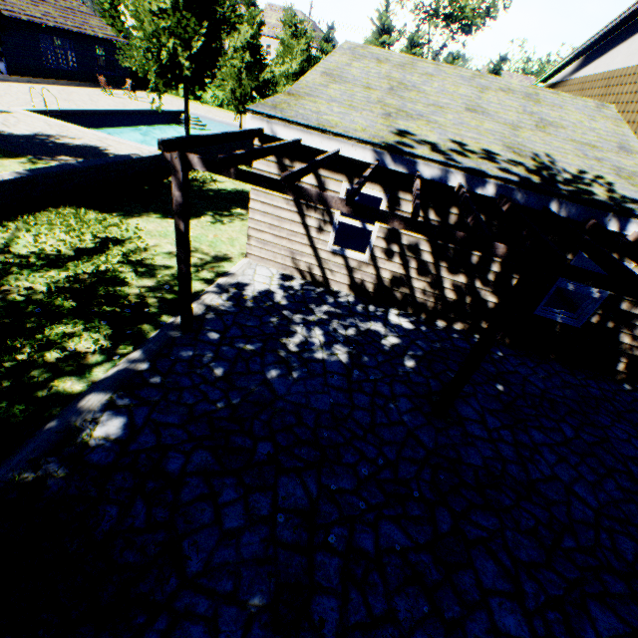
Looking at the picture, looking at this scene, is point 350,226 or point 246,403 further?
point 350,226

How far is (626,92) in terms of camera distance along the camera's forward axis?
11.5 m

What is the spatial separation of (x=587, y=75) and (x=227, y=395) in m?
21.1

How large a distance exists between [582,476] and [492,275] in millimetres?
4037

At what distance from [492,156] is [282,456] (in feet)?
23.3

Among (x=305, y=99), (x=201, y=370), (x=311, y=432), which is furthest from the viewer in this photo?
(x=305, y=99)

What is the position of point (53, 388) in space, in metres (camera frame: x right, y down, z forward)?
(-3.72, 0.97, 4.46)

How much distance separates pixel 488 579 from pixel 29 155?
56.0ft

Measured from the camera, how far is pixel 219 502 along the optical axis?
12.3 ft

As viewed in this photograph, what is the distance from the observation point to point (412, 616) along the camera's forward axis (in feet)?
10.7

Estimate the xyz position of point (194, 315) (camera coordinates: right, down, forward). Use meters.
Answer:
(-2.45, -0.07, 6.30)

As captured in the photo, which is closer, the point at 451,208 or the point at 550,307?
the point at 451,208

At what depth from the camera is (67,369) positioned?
15.6 feet

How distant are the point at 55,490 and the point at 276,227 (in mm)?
6272

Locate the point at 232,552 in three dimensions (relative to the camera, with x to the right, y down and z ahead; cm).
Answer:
(-92, 248, 339)

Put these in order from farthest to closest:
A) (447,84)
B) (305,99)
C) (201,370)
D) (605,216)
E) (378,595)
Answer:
(447,84), (305,99), (605,216), (201,370), (378,595)

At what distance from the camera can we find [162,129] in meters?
25.7

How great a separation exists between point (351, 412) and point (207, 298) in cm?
382

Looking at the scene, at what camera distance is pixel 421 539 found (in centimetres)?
388

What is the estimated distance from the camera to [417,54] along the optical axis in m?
40.9

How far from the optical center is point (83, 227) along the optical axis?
8094 millimetres

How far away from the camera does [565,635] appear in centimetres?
341

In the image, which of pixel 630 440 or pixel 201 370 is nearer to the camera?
pixel 201 370
